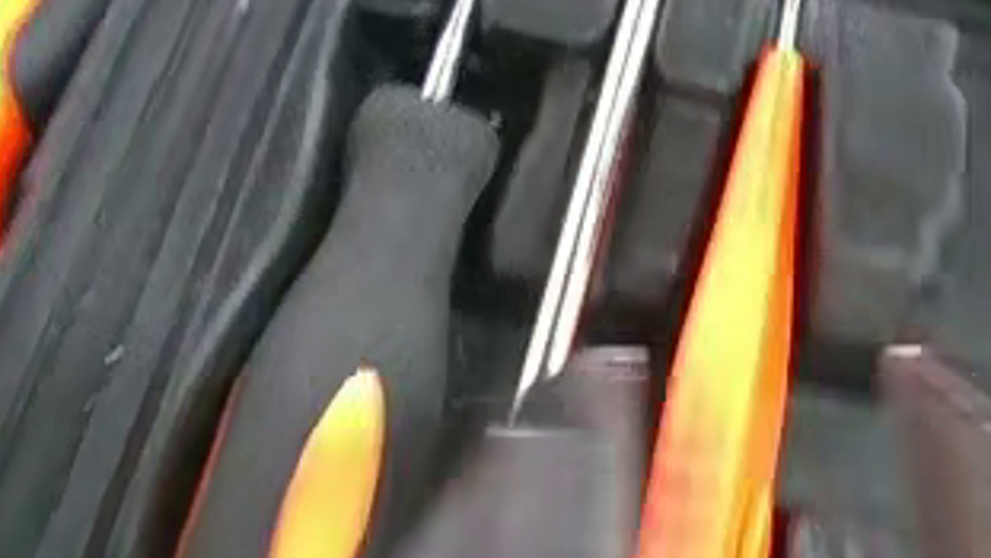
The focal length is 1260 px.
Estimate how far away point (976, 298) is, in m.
0.175
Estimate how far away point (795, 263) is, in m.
0.158
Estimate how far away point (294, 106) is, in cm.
15.2
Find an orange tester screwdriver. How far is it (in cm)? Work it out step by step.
Location: (705, 530)
Opposite edges: (657, 434), (780, 452)
Size in pixels = sqrt((780 - 657)**2 + (452 - 434)**2) = 124 px
Real size ~ 1.5 cm
Depth = focal length * real size / size in pixels = 1260 * 1.5 / 124 = 15.2 cm
